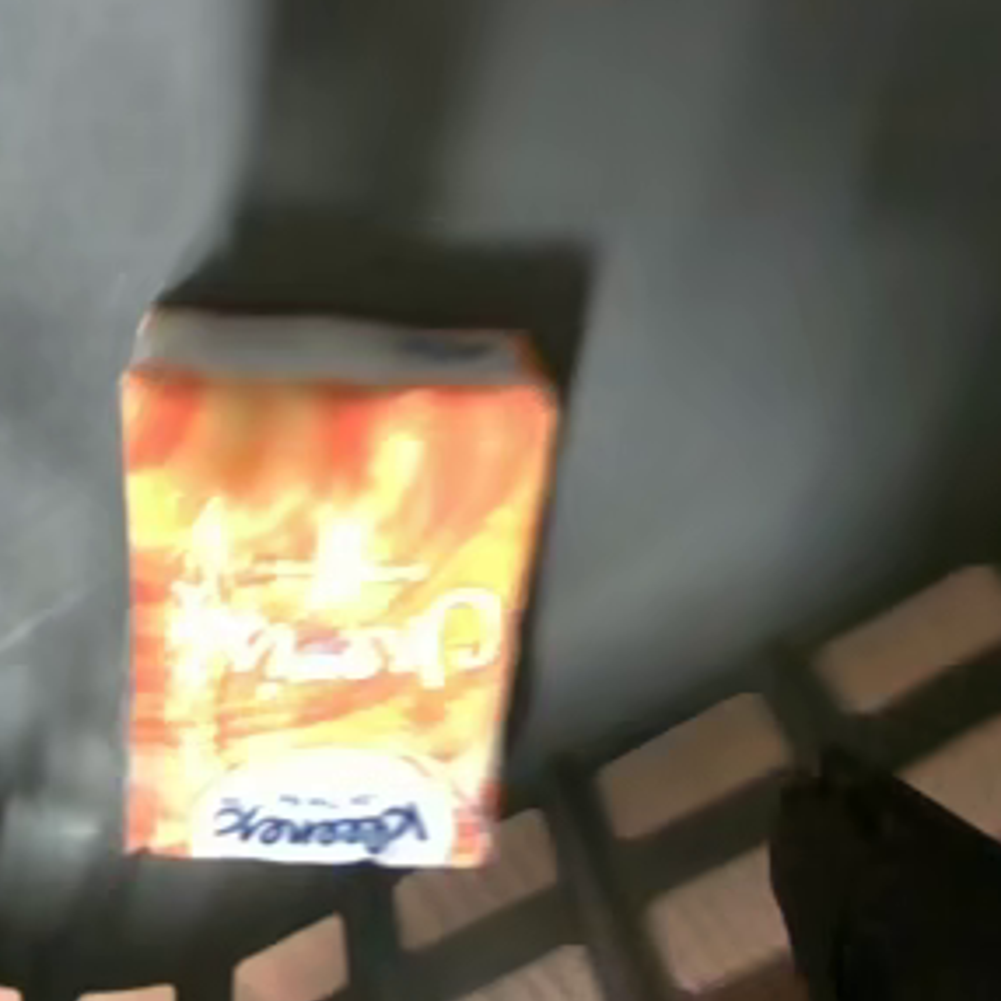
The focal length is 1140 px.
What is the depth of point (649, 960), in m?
0.14
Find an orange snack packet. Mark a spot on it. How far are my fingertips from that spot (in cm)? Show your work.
Where the fingertips would meet: pixel (326, 803), depth ≈ 9.5 cm
Orange snack packet: pixel (337, 439), depth ≈ 13.5 cm
Ahead = object depth − fingertip depth = 13.5 − 9.5 = 4.0 cm
Right of the fingertips ≈ 0.1 cm
Down from the fingertips ≈ -2.9 cm
Distance = √(ahead² + right² + down²) = √(4.0² + 0.1² + (-2.9)²) = 4.9 cm
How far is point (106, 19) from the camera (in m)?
0.14
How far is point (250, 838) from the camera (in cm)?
15.6
